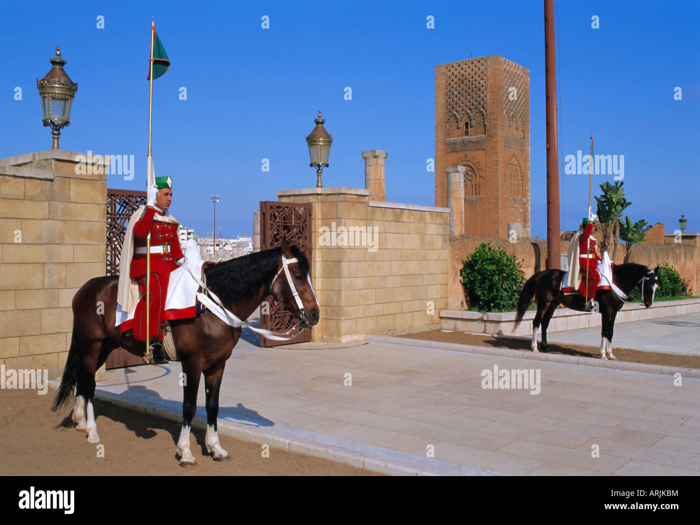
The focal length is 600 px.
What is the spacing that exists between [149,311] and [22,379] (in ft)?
12.8

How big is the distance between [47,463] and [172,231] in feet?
7.23

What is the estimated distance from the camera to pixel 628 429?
6.19 m

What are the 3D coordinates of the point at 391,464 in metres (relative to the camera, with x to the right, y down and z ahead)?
(0.34, 1.63, 4.84)

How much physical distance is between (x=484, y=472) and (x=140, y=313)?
10.2 ft

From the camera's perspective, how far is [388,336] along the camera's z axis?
1238cm

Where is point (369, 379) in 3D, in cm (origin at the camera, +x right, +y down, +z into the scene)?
(29, 171, 872)

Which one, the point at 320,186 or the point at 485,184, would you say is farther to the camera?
the point at 485,184

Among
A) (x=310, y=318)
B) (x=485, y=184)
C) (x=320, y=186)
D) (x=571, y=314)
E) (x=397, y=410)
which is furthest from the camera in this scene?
(x=485, y=184)

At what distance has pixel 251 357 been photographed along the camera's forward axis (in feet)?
34.7

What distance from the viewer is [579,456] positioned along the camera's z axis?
529cm

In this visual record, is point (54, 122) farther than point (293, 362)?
No

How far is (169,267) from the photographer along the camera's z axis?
17.0 ft

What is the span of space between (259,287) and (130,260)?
1169mm

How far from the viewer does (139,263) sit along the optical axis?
514cm

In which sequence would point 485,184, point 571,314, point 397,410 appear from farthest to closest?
point 485,184, point 571,314, point 397,410

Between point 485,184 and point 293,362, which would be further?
point 485,184

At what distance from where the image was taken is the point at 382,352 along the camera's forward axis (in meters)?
11.2

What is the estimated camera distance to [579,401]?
7.44 m

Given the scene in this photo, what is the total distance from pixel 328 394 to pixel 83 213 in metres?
4.22

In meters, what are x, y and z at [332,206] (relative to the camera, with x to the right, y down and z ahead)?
(-0.36, -1.14, 12.20)

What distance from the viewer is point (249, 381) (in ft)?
27.7

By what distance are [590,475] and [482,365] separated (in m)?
5.09
